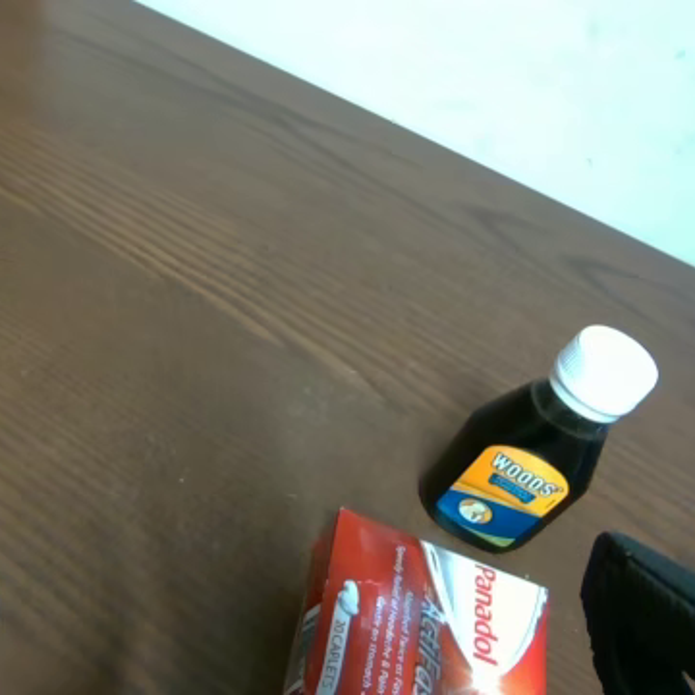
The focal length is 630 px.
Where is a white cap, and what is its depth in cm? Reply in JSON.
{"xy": [605, 373], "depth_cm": 21.3}
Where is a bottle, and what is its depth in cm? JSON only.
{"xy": [510, 473], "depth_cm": 24.7}
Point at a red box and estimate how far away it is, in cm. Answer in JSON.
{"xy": [419, 624], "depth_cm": 21.3}
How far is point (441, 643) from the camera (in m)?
0.210
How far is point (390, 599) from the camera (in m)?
0.216
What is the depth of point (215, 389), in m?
0.307
